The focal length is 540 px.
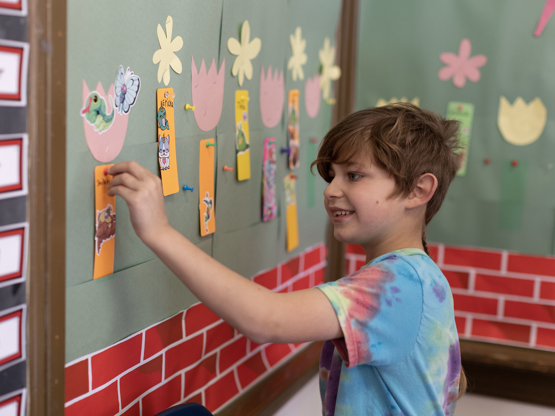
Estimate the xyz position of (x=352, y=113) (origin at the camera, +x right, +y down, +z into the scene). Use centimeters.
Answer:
(14, -18, 102)

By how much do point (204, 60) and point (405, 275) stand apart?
0.55 meters

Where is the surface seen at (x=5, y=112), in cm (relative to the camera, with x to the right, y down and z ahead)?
(-33, -12, 64)

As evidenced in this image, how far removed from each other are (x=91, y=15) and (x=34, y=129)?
0.63 feet

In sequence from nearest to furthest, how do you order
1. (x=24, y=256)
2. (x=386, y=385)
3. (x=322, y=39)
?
1. (x=24, y=256)
2. (x=386, y=385)
3. (x=322, y=39)

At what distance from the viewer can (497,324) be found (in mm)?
1796

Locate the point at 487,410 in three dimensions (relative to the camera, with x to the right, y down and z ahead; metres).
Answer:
(0.69, 0.67, 1.79)

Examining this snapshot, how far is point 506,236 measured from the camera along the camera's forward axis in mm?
1752

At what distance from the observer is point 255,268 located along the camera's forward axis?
1.34 m

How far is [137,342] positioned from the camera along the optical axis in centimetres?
93

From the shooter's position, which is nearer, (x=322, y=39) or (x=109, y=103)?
(x=109, y=103)

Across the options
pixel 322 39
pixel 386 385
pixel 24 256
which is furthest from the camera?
pixel 322 39

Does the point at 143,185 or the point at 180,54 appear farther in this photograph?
the point at 180,54

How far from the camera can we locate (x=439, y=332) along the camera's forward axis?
863 mm

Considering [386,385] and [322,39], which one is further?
[322,39]

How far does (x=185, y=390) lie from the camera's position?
109cm

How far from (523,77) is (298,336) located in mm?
1324

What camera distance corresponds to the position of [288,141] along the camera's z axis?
148cm

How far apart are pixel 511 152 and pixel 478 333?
0.60m

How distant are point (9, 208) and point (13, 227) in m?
0.03

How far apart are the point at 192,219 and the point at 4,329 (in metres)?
0.43

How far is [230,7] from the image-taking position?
3.63ft

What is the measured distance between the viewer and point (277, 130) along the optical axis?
1.41 metres
